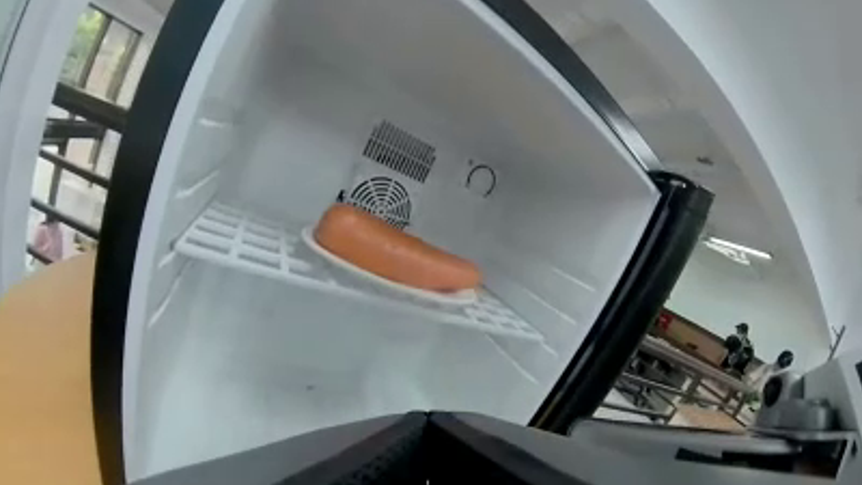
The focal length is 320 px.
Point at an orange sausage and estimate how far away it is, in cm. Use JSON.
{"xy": [358, 238], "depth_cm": 23.1}
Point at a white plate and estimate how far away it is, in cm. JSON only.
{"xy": [414, 294], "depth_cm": 24.8}
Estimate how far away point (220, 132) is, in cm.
18.5
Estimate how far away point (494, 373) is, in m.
0.369
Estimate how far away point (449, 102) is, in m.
0.303
